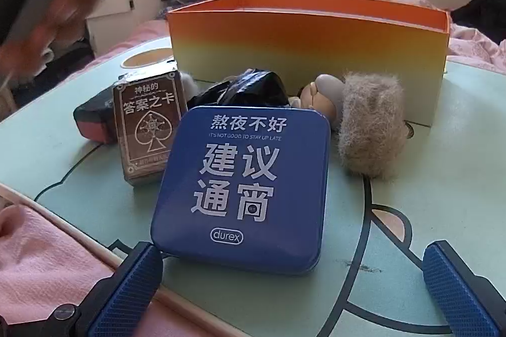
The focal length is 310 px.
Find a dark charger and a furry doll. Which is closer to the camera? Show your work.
Dark charger: at (93, 121), depth ≈ 18.1 cm
Furry doll: at (369, 126), depth ≈ 15.0 cm
Depths: 15.0 < 18.1
Closer to the camera: furry doll
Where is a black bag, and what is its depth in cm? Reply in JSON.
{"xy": [243, 89], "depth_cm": 15.4}
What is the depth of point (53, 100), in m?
0.273
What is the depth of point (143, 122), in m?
0.149
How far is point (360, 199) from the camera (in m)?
0.157
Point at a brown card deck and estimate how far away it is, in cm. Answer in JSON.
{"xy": [151, 126], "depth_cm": 15.0}
